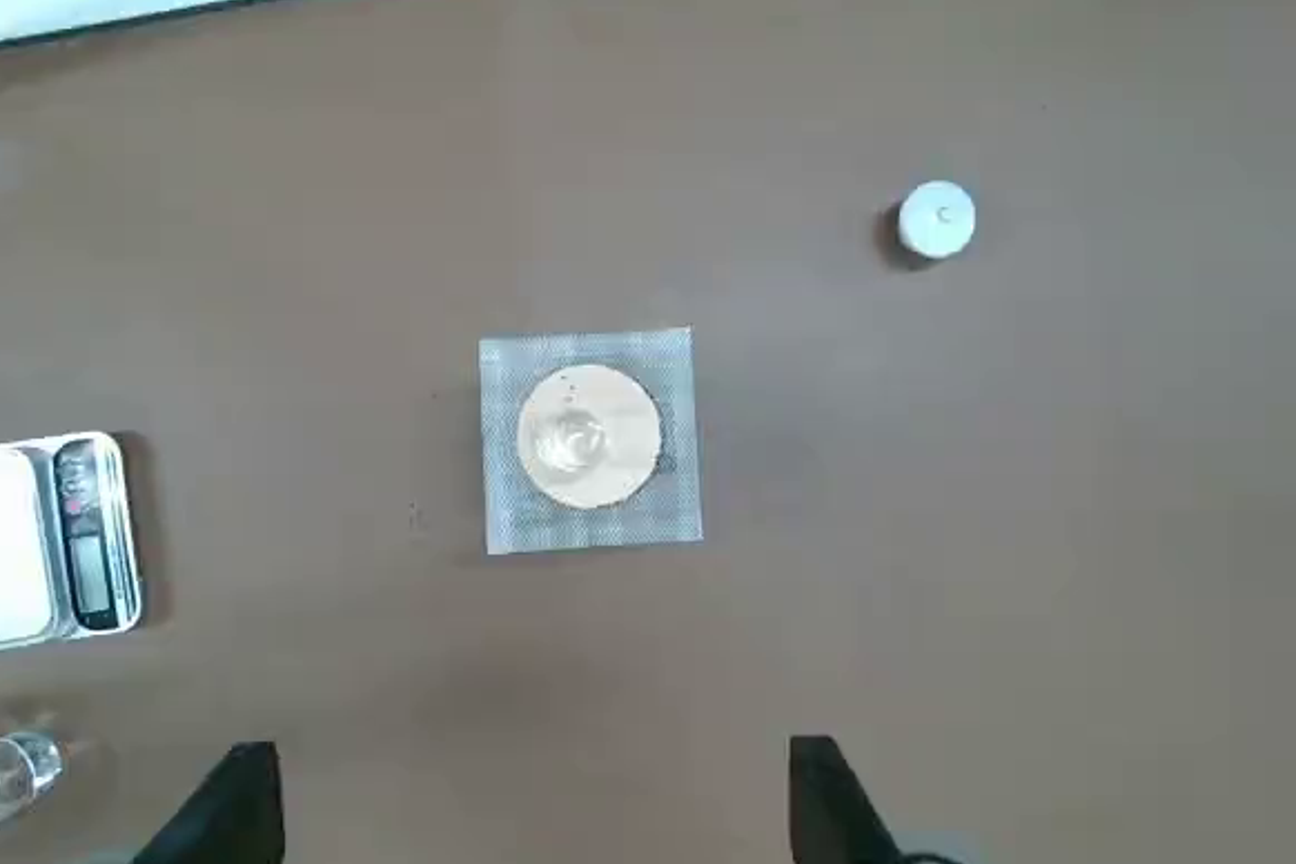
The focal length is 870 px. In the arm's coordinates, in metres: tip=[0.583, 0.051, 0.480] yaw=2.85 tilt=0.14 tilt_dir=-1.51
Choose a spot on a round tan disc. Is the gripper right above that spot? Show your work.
Round tan disc: pixel (591, 426)
Where the gripper would land: (608, 543)
Gap right in the picture ≈ -0.008 m
Gap up in the picture ≈ 0.069 m
Picture right, in the arm's axes = (cos(yaw), sin(yaw)) = (cos(2.85), sin(2.85)) = (-0.958, 0.287)
Picture up, in the arm's axes = (-sin(yaw), cos(yaw)) = (-0.287, -0.958)
Move = gap right * picture right + gap up * picture up = -0.008 * (-0.958, 0.287) + 0.069 * (-0.287, -0.958) = (-0.012, -0.068) m
New position = tip + move = (0.583, 0.051) + (-0.012, -0.068) = (0.571, -0.017) m
Length of the move = sqrt((-0.012)^2 + (-0.068)^2) = 0.069 m
Lined up (within 0.02 m)? 0.069 >= 0.02, so no
